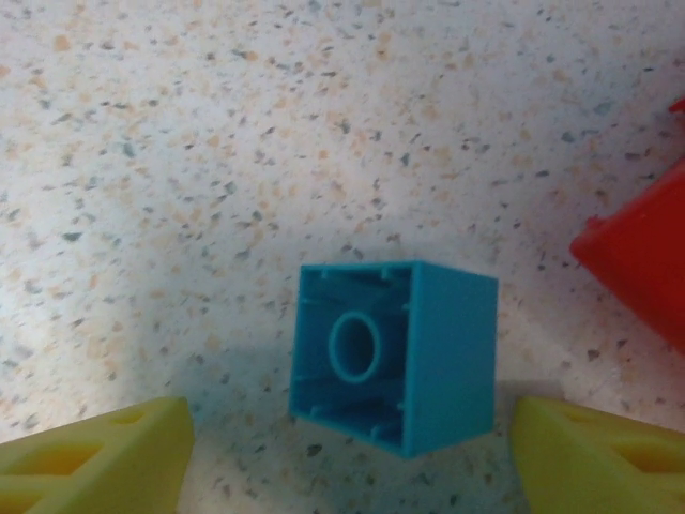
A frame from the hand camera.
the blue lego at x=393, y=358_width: 4.2 cm
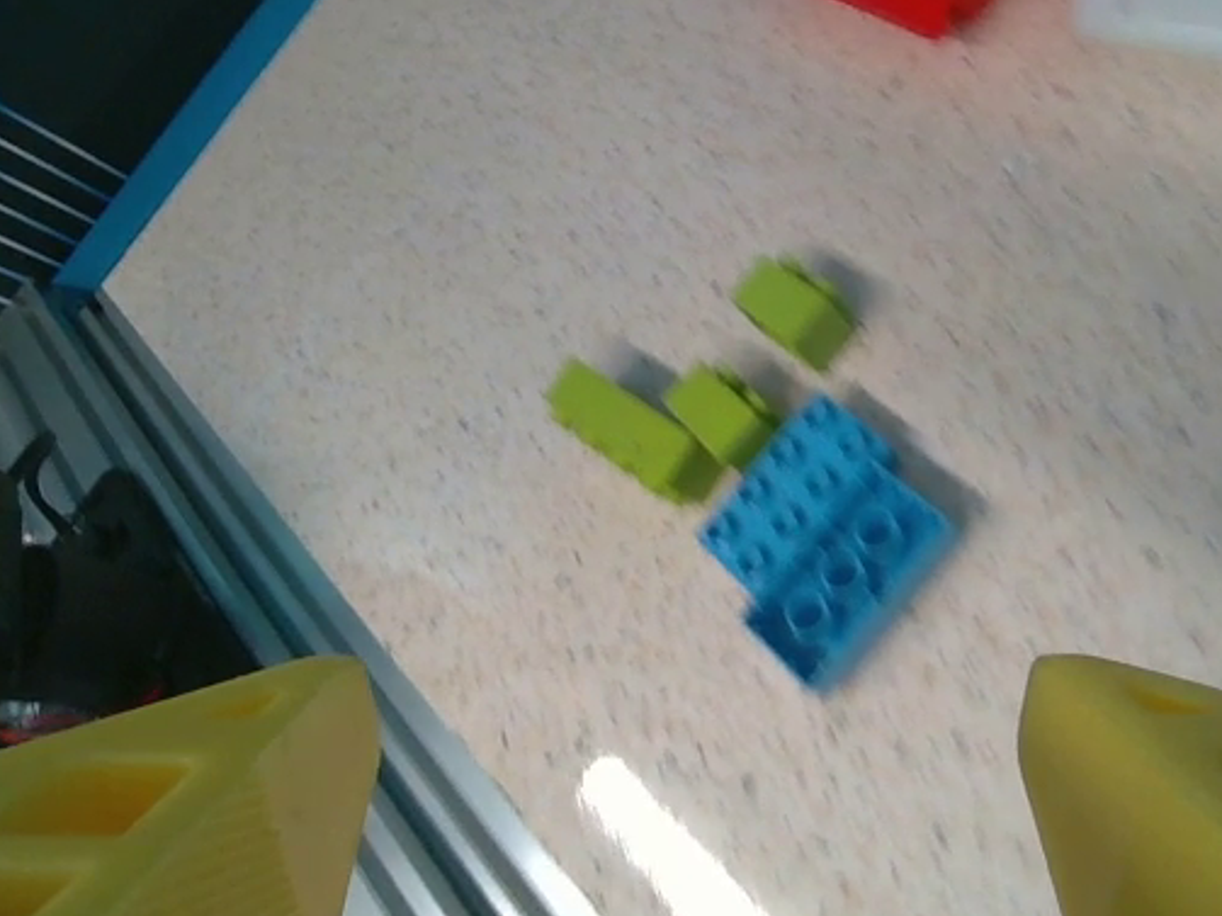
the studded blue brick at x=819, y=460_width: 3.2 cm
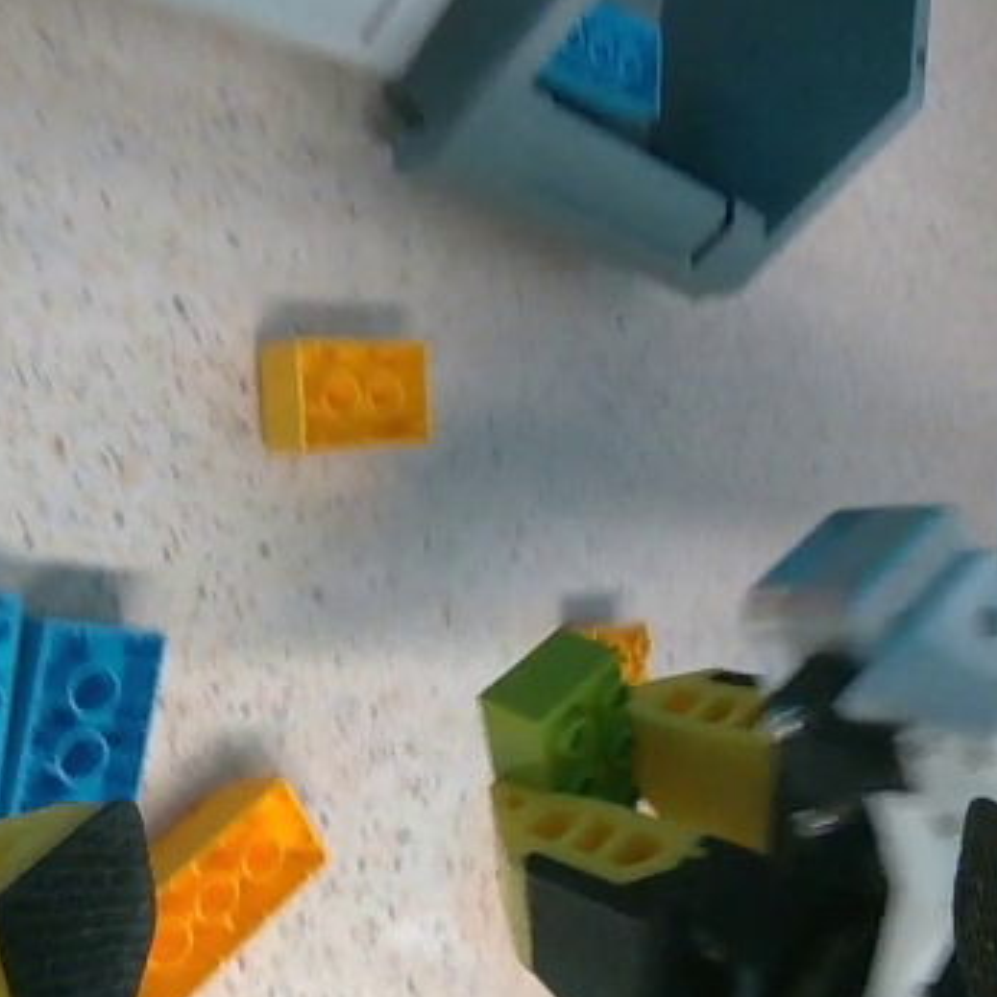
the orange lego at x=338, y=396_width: 3.1 cm
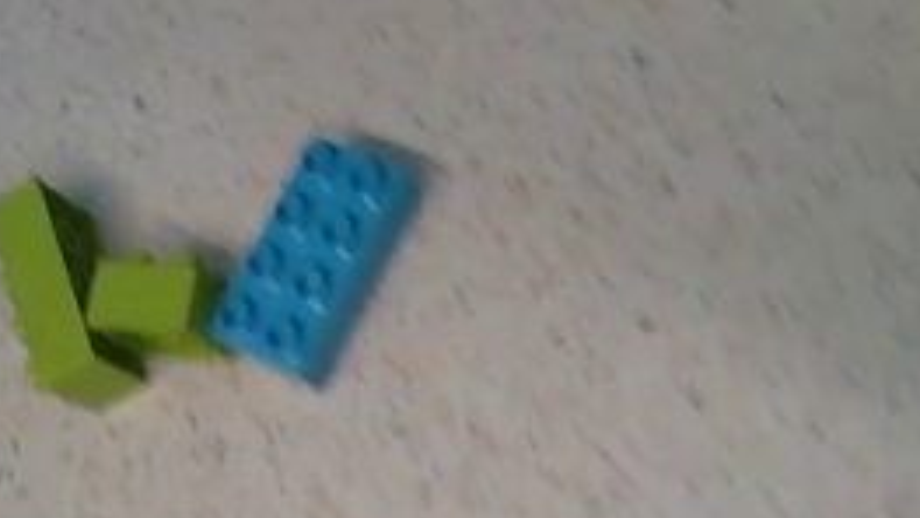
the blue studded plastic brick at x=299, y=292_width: 3.3 cm
